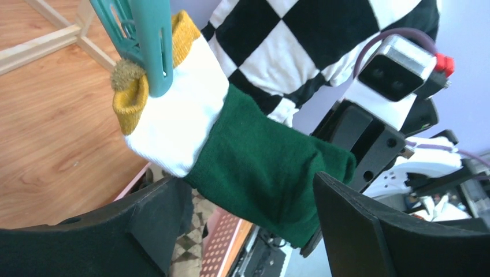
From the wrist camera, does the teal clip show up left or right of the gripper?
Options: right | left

left

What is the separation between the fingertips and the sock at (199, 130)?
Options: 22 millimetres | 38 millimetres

38 millimetres

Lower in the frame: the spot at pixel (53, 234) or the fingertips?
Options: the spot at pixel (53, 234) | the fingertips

the spot at pixel (53, 234)

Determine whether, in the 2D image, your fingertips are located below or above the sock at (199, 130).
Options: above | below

below

